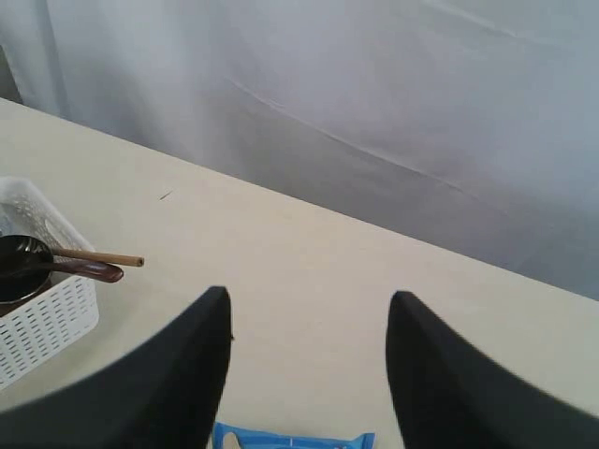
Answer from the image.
### Estimate depth: pixel (x=255, y=237). Answer in centimetres. Answer in JSON.
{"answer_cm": 54.7}

### Estimate depth: pixel (x=514, y=200). Answer in centimetres. Answer in JSON.
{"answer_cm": 78.9}

### Estimate depth: pixel (x=351, y=434). Answer in centimetres. Answer in JSON.
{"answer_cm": 39.3}

### Estimate depth: pixel (x=434, y=181). Answer in centimetres. Answer in JSON.
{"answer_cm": 84.0}

### Estimate depth: pixel (x=467, y=329). Answer in centimetres. Answer in JSON.
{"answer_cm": 48.5}

### Estimate depth: pixel (x=21, y=270). Answer in centimetres. Answer in JSON.
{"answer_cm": 39.7}

### please estimate depth for pixel (x=385, y=30)
Answer in centimetres. Answer in JSON.
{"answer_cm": 70.7}

